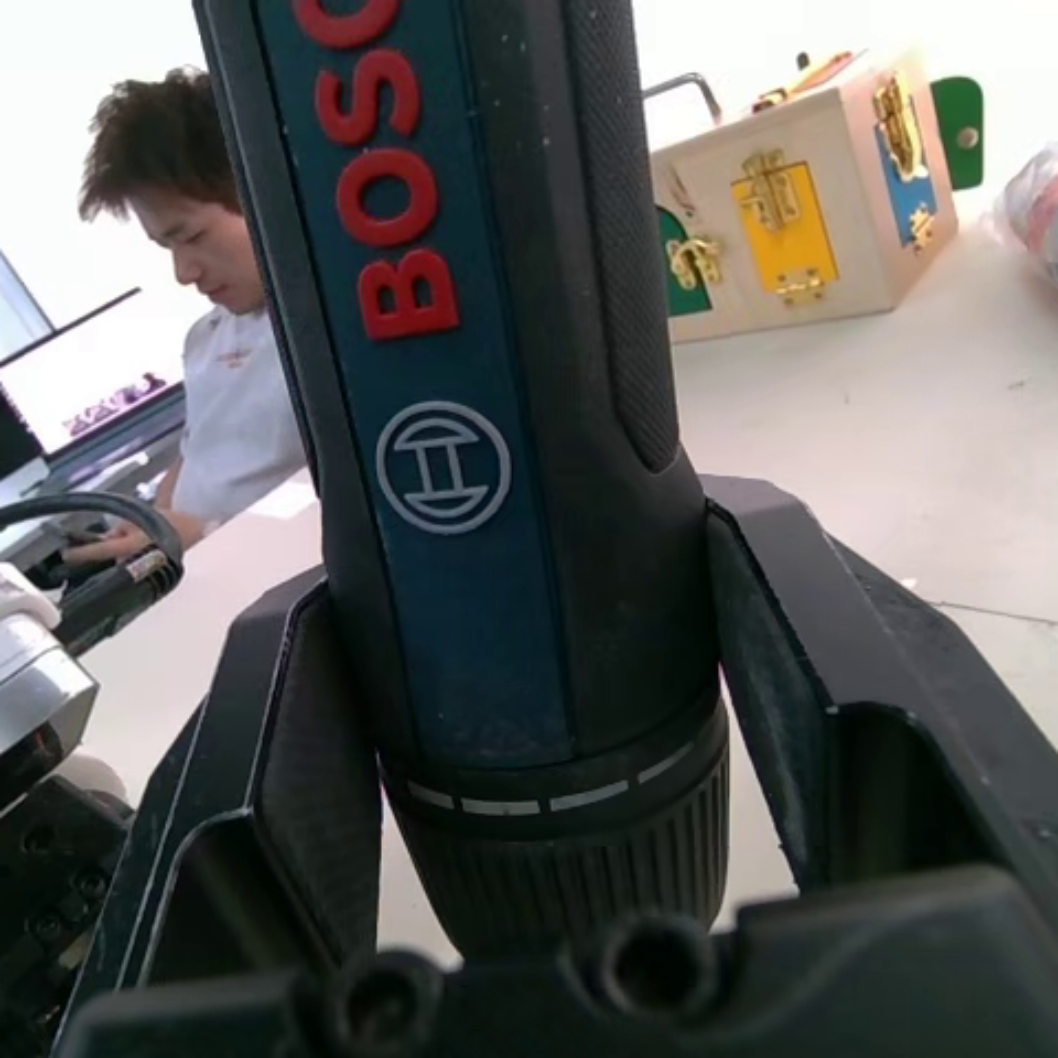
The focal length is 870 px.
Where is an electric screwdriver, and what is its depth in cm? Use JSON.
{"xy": [444, 155], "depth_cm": 6.3}
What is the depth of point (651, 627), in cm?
7.7
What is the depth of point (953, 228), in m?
0.54
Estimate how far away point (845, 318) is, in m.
0.52
